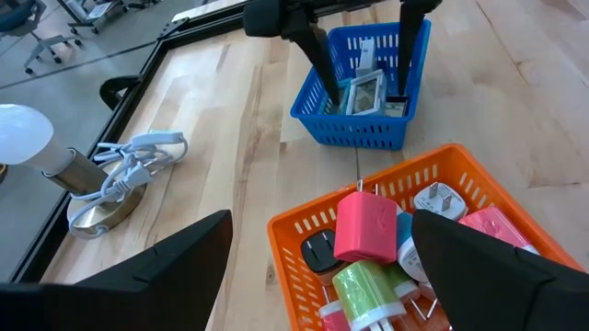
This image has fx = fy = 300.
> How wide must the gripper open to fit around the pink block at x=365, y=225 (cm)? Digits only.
3.8
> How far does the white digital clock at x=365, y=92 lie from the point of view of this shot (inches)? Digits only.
11.6
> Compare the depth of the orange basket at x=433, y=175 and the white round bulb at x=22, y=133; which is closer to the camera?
orange basket
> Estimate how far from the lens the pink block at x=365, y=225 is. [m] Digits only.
0.180
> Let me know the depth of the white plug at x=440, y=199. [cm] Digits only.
20.8
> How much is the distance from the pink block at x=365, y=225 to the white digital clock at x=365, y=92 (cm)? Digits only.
16.1
